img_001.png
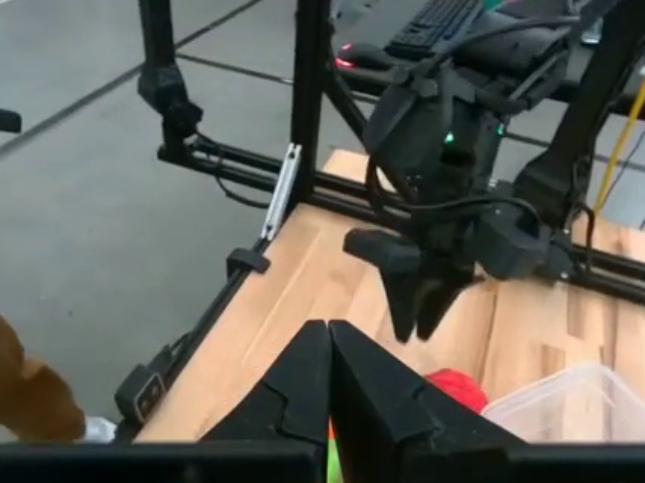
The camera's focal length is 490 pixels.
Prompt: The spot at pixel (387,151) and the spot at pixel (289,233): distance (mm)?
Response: 441

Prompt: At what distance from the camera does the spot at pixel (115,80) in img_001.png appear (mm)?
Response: 3080

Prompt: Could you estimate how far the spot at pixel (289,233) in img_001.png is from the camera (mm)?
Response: 785

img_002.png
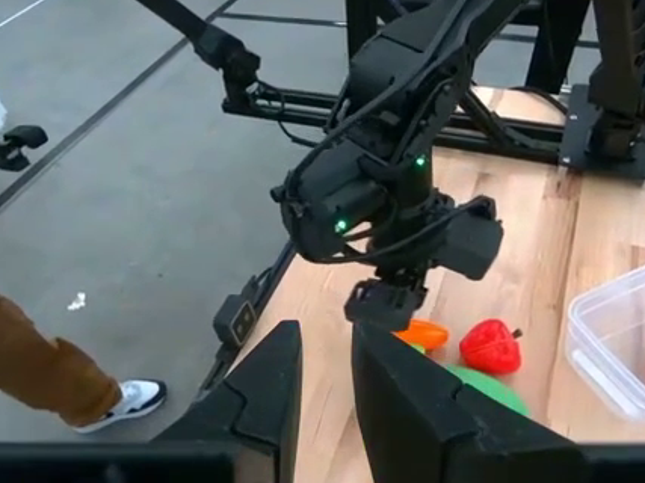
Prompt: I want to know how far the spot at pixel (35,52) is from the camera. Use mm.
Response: 3349

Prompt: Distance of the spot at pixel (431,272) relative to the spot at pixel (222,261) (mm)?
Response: 1341

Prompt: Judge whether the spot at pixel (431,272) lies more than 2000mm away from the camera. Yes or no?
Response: no

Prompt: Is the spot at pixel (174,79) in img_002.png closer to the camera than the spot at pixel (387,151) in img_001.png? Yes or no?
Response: no

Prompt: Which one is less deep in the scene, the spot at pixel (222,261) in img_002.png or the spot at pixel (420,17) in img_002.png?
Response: spot at pixel (420,17) in img_002.png

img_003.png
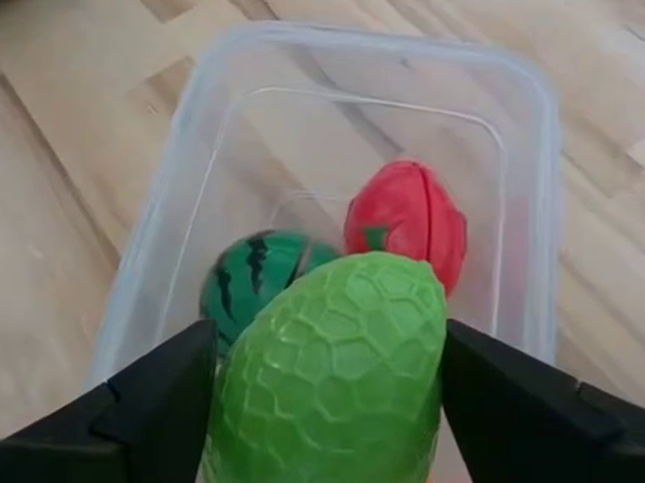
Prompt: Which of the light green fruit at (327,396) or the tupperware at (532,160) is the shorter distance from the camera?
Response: light green fruit

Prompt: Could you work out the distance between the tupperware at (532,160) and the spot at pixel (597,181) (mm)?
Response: 107

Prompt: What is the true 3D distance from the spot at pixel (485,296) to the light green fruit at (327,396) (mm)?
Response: 164

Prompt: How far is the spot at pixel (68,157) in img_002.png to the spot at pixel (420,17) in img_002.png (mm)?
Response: 2523

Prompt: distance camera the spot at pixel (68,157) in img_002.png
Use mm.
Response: 2436

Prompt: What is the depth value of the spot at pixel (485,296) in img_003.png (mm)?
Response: 230

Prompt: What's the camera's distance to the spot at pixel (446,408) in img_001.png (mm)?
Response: 67

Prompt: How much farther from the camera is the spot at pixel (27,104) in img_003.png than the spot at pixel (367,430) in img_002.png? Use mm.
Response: 178

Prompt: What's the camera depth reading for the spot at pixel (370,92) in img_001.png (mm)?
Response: 1113

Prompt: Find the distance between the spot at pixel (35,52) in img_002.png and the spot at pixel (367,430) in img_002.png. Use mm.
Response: 4111

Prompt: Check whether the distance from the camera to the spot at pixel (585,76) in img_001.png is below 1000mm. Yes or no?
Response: yes

